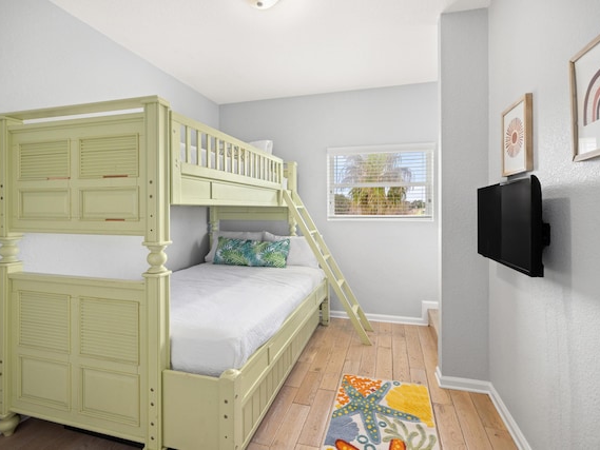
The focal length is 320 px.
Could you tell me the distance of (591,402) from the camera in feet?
3.48

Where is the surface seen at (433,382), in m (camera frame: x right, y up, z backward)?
(0.97, -1.13, -2.25)

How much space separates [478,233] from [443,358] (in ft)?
3.04

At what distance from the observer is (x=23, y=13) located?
193 cm

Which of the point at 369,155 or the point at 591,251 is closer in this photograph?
the point at 591,251

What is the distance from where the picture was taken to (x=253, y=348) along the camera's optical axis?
5.43 feet

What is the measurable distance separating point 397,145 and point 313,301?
1.89 m

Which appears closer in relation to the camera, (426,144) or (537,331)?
(537,331)

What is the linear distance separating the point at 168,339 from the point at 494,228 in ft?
5.92

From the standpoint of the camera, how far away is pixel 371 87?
11.3 ft

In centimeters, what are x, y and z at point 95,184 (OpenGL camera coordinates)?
(-101, 20, -159)

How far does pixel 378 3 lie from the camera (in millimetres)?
2108

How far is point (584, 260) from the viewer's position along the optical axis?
111 centimetres

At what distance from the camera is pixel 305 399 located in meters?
2.04

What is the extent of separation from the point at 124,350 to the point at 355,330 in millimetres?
2207

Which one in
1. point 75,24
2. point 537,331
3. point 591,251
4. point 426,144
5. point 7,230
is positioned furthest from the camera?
point 426,144

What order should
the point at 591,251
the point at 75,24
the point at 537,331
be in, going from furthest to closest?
the point at 75,24 → the point at 537,331 → the point at 591,251

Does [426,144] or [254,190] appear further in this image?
[426,144]

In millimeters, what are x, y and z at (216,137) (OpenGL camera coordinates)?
(-535, 566, -2054)

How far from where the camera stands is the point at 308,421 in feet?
5.99

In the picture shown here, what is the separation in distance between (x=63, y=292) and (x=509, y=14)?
288cm

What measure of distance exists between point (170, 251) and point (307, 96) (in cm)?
229

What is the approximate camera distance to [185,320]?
1.69m
